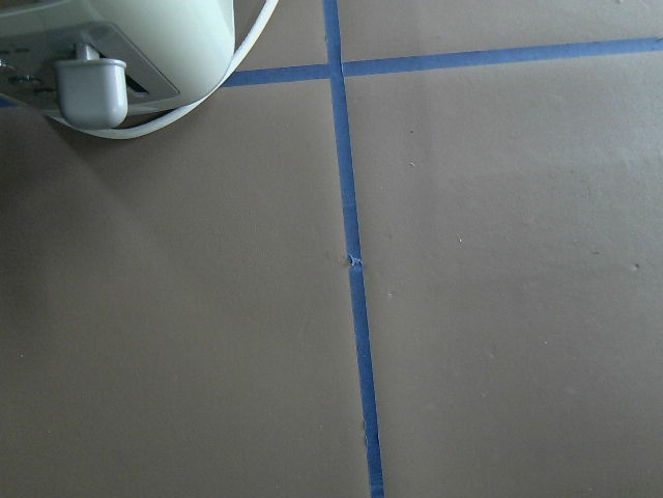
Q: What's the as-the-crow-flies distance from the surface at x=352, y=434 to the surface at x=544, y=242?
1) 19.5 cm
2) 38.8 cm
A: 1)
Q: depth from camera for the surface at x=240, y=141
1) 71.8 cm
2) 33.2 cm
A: 2)
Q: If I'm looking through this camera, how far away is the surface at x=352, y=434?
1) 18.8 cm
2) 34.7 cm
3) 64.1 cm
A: 2)
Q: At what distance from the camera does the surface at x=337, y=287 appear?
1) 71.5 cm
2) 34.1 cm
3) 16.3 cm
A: 2)
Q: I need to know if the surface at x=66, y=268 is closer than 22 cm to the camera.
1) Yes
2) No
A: 2)
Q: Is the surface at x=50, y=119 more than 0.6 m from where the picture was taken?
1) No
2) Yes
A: 1)
